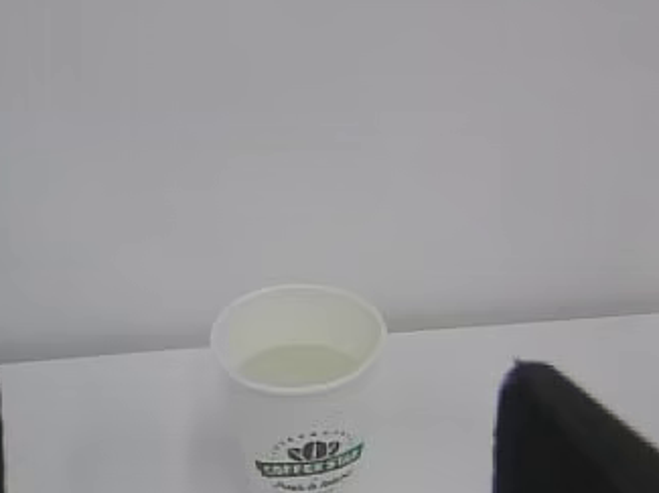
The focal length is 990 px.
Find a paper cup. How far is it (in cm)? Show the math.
Position in the image: (299, 345)
Endpoints: (230, 401), (365, 420)
Span in the image = √((365 − 230)² + (420 − 401)²) = 136 px
Actual span ≈ 6.6 cm
Depth = focal length × actual span / span in the image = 990 × 6.6 / 136 = 48.0 cm
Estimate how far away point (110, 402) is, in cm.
63.7
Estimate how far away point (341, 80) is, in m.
0.60
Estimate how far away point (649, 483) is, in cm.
8.7
